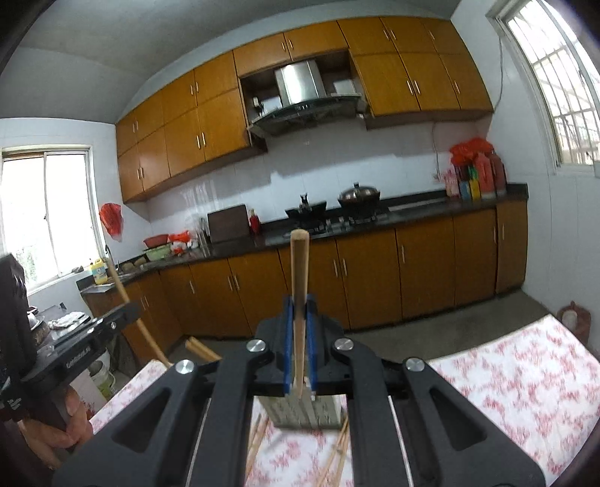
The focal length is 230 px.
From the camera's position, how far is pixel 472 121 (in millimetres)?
1461

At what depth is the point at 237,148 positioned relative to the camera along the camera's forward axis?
159.0cm

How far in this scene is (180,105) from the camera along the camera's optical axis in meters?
1.57

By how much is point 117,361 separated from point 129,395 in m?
1.59

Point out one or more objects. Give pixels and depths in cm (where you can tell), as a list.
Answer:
- tabletop [506, 381]
- pale grey slatted utensil holder [303, 412]: 30.4 cm

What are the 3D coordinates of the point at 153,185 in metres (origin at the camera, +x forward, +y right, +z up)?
(1.813, -1.377, 0.554)

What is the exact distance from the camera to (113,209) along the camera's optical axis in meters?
1.73

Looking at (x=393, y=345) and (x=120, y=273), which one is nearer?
(x=393, y=345)

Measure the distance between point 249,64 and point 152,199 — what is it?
1.84 m

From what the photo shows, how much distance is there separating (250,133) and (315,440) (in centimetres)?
179.0

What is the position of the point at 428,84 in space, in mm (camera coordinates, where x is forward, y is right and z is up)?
(1205, 960, 1191)

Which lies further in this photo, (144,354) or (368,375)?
(144,354)

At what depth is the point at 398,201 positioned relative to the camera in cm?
179.3

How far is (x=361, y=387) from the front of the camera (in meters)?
0.06

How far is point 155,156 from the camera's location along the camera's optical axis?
5.685 feet

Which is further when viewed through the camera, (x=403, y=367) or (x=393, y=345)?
(x=393, y=345)

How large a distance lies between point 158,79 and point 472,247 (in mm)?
3181

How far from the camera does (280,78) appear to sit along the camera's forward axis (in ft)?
4.79
